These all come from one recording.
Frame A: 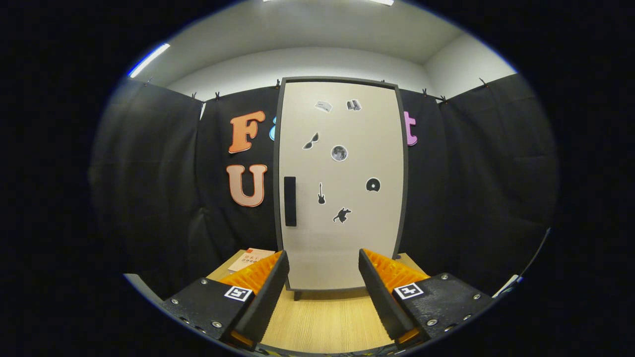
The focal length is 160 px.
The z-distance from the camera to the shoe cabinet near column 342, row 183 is 15.9 inches.
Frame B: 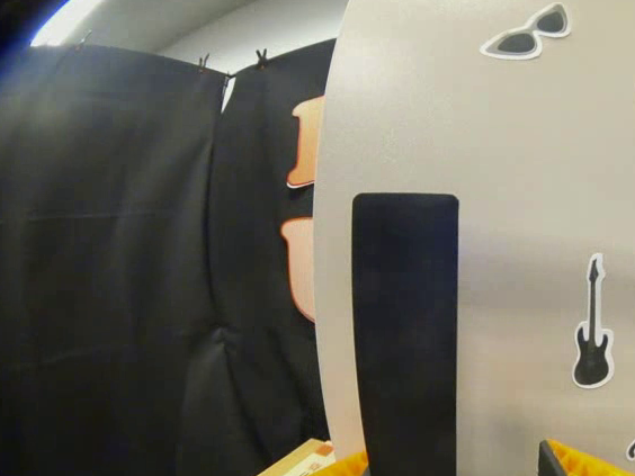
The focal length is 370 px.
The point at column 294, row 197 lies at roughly 36.9 inches from the camera.
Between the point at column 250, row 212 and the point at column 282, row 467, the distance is 28.7 inches.
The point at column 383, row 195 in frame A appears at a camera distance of 16.0 inches.
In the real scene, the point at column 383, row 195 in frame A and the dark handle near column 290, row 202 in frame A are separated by 9.6 inches, point to point.
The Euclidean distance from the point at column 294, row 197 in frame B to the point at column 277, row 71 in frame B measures 20.3 inches.
